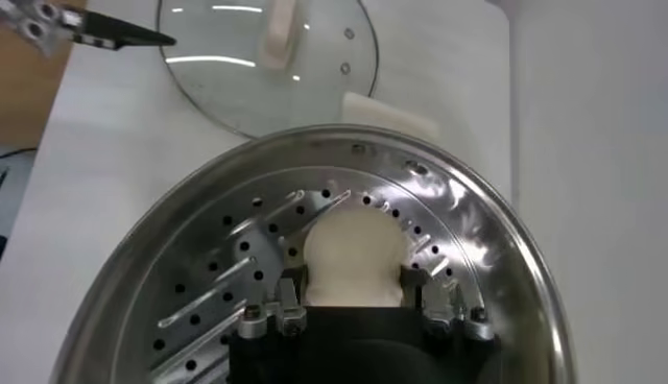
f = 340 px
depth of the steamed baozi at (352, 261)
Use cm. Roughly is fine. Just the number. 23
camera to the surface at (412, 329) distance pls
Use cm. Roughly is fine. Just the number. 15
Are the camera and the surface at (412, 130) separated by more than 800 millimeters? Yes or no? no
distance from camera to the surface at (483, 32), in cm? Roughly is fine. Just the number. 56
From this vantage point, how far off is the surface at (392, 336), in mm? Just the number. 145
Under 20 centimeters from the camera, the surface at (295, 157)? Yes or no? no
